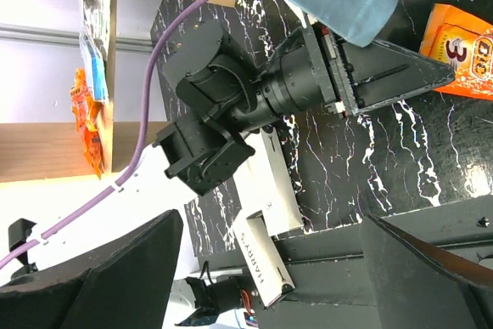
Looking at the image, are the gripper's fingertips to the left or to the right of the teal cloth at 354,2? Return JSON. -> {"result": "left"}
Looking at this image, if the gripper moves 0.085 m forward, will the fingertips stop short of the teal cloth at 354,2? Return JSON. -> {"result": true}
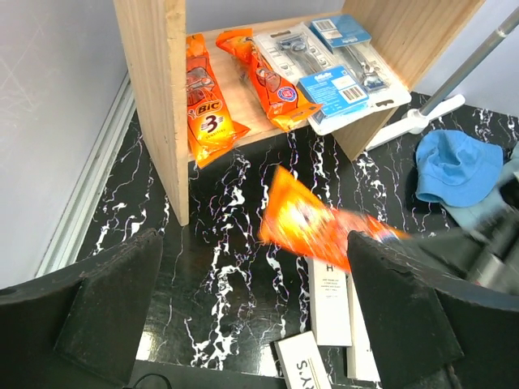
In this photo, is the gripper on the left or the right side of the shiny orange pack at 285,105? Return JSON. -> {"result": "left"}
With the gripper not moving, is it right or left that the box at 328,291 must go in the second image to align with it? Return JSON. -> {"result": "left"}
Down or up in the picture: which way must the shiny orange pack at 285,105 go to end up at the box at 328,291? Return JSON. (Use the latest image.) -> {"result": "down"}
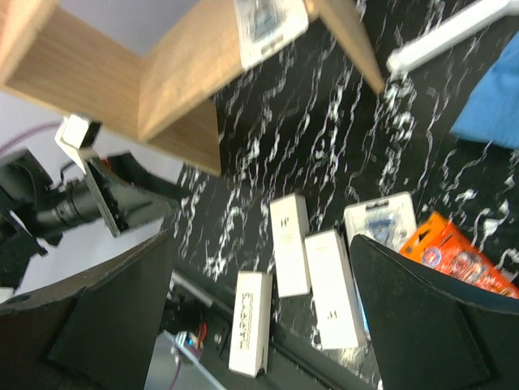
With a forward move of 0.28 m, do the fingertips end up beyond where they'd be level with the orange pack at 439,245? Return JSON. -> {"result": true}
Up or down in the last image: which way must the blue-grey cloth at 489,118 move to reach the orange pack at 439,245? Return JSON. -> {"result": "down"}
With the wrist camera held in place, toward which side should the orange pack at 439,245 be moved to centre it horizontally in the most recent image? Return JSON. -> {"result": "left"}
